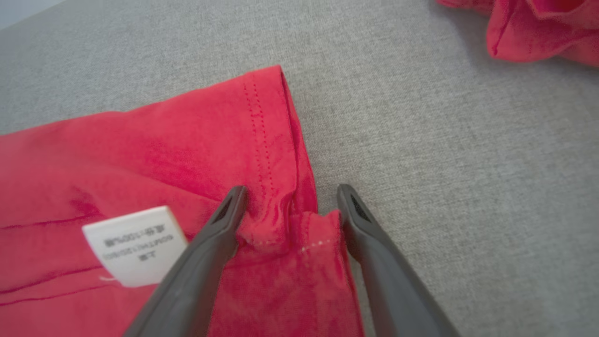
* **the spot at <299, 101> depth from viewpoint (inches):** 4.6
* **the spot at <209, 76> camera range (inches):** 5.2
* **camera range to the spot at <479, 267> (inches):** 3.4
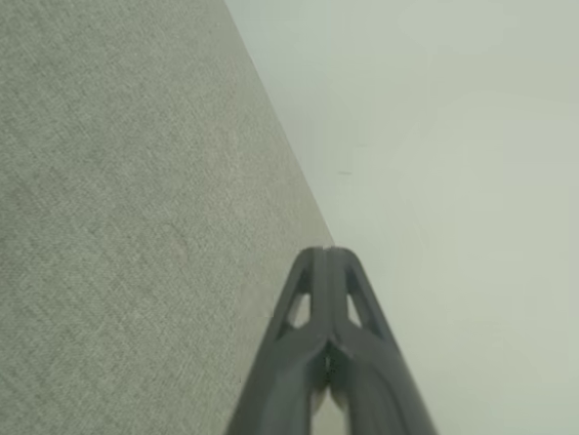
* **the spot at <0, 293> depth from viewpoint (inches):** 6.1
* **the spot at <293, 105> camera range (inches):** 24.8
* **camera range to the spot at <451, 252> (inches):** 27.8
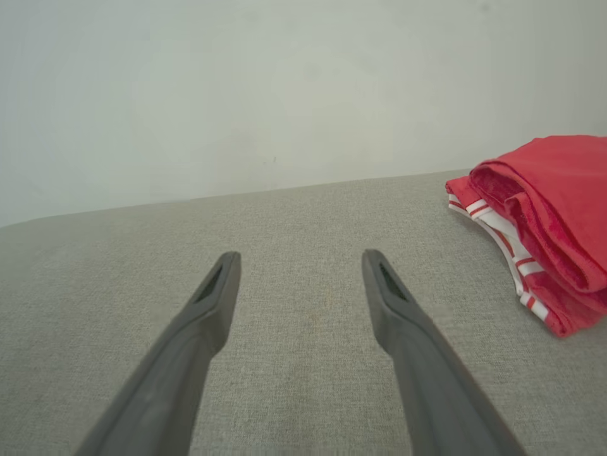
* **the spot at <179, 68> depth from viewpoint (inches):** 22.7
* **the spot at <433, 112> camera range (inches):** 22.5
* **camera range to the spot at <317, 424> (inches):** 6.4
